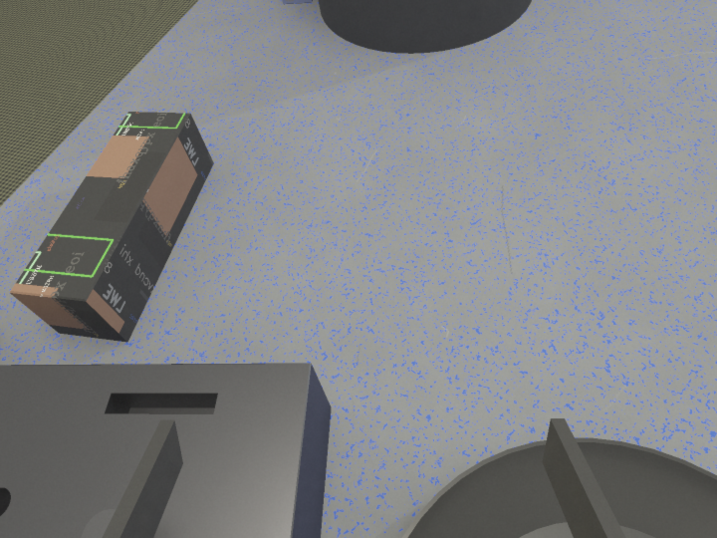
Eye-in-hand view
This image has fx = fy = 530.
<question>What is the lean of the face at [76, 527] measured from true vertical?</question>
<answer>90°</answer>
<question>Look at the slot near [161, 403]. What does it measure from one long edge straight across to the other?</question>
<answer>9 mm</answer>
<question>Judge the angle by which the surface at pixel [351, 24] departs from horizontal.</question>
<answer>90°</answer>
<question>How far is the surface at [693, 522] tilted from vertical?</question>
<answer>68°</answer>
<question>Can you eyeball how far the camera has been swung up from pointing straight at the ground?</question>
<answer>36°</answer>
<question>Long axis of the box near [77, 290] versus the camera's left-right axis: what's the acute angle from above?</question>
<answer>79°</answer>
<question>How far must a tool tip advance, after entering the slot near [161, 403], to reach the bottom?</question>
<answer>17 mm</answer>
